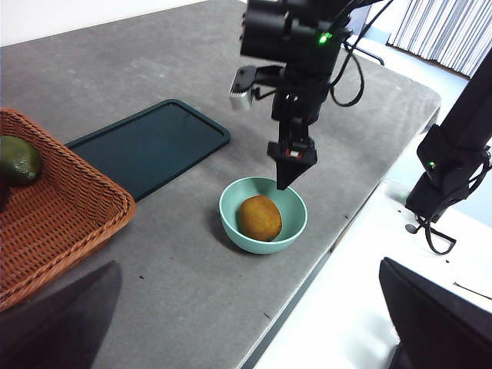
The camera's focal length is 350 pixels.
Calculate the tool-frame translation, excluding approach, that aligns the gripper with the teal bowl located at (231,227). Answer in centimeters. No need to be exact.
3 cm left; 13 cm down.
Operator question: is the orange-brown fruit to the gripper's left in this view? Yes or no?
No.
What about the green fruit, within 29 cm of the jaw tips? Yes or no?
No.
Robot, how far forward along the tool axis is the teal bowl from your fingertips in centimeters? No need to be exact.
Approx. 29 cm.
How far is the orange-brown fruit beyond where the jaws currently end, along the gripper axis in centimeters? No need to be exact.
Approx. 32 cm.
